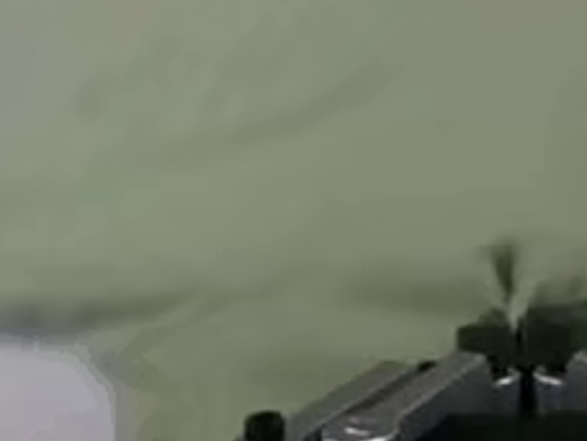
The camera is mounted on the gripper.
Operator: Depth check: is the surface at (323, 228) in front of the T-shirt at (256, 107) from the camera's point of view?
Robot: Yes.
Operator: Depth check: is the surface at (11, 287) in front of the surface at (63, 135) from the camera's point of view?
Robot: Yes.
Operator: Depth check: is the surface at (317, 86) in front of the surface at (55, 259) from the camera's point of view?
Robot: No.
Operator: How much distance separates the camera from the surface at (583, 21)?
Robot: Approximately 0.436 m.
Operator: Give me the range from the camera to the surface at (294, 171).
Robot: Approximately 0.384 m.
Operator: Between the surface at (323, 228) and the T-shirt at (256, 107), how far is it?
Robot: Approximately 0.108 m.
